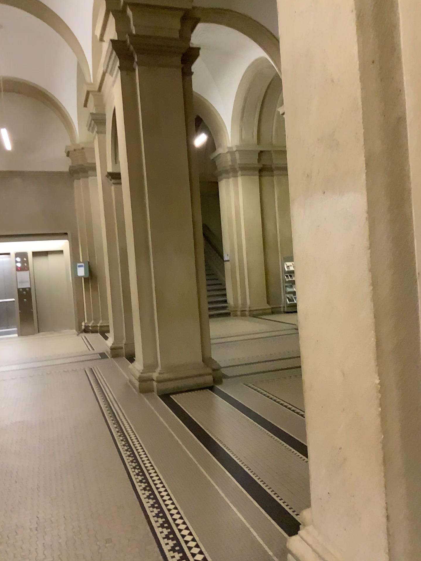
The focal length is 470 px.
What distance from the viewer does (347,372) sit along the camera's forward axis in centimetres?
178

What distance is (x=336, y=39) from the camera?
1.67 meters

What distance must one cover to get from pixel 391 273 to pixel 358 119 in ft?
1.77

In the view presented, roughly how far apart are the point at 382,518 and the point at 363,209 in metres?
1.10

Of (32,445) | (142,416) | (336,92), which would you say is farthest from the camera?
(142,416)

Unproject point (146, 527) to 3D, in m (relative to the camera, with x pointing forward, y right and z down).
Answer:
(2.71, -0.36, 1.42)

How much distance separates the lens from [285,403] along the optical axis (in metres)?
4.73

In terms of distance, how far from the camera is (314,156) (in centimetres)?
187

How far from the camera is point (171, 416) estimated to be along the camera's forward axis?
463 cm

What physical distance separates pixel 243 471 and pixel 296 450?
55 centimetres

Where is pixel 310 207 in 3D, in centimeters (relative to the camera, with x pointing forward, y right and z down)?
(193, 41, -30)

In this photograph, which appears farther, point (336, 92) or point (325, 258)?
point (325, 258)

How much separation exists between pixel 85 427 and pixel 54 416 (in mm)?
548

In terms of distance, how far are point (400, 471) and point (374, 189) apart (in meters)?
0.98

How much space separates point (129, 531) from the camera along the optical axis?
2.68 metres

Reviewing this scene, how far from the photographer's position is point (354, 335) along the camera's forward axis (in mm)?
1724

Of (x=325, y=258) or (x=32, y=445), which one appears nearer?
(x=325, y=258)

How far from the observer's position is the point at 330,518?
1.97 meters

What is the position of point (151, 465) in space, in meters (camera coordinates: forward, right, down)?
(3.53, -0.44, 1.38)

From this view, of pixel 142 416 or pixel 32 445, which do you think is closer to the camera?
pixel 32 445

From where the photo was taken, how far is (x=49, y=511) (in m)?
2.94

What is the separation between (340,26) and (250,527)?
2.49m

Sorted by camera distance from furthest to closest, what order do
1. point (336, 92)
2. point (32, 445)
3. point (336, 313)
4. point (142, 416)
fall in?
point (142, 416), point (32, 445), point (336, 313), point (336, 92)
